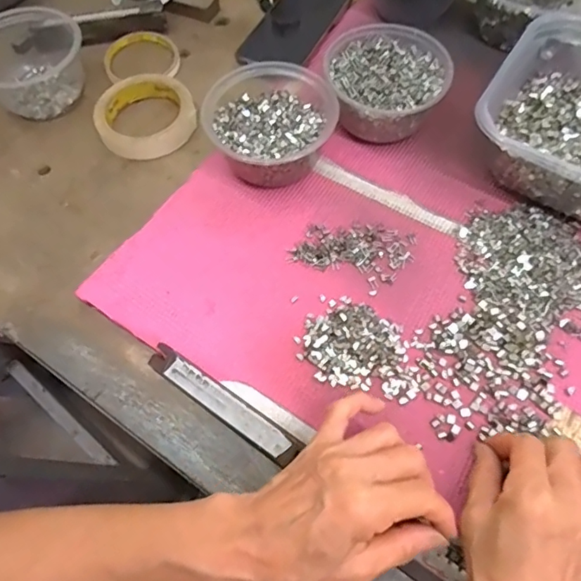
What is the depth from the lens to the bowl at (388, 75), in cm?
48.9
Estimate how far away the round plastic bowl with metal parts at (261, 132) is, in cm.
46.7
